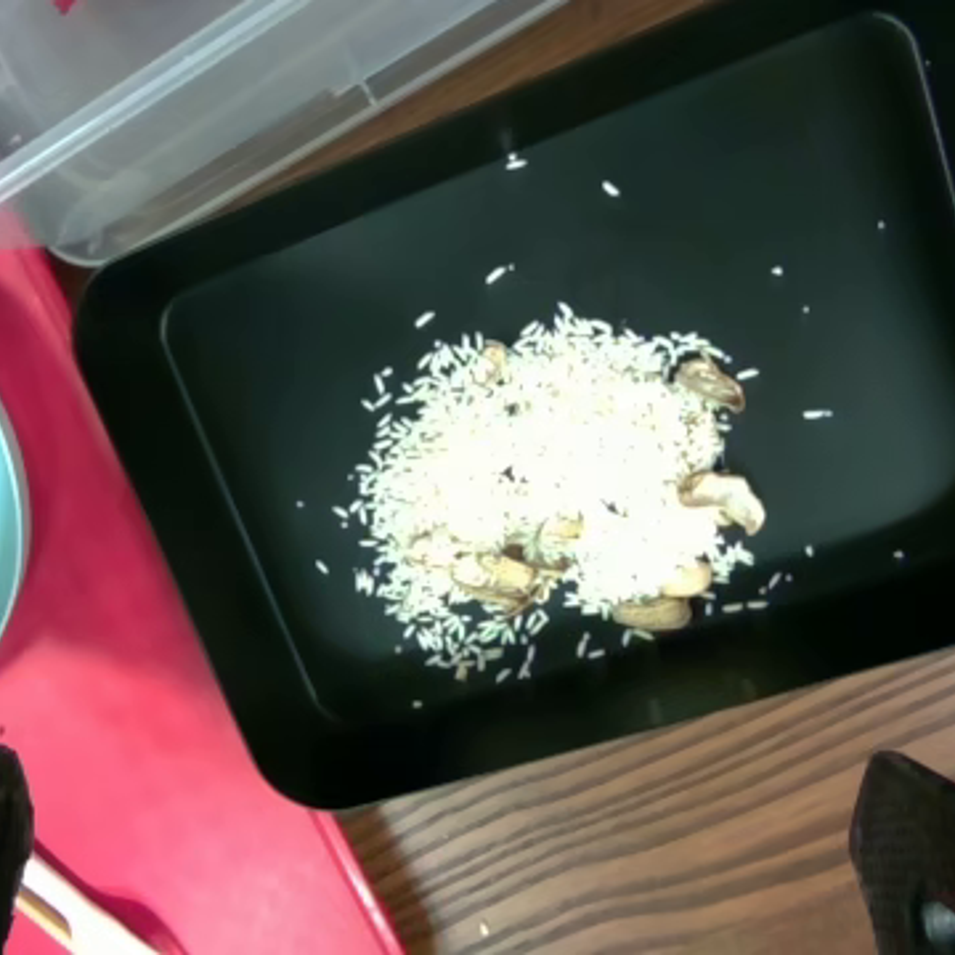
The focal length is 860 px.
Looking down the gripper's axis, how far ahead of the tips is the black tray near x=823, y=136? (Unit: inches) Roughly 8 in
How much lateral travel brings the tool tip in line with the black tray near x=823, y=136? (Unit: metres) Right 0.11 m
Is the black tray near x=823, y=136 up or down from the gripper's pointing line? Up
